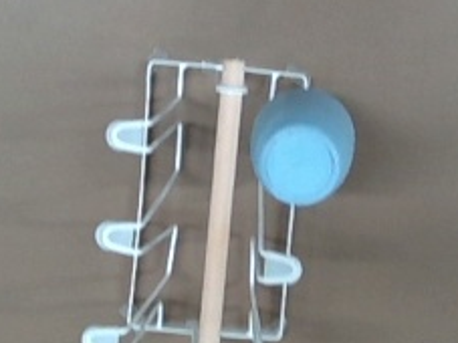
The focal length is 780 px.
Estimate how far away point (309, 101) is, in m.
0.549
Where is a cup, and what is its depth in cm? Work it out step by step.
Position in the image: (303, 146)
Endpoints: (251, 147), (356, 147)
Size in the image = 356 - 251 = 105 px
Actual size ≈ 7.1 cm
Distance = focal length * actual size / size in the image = 780 * 7.1 / 105 = 52.7 cm
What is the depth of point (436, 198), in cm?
67.0
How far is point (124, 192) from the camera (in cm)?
66.4
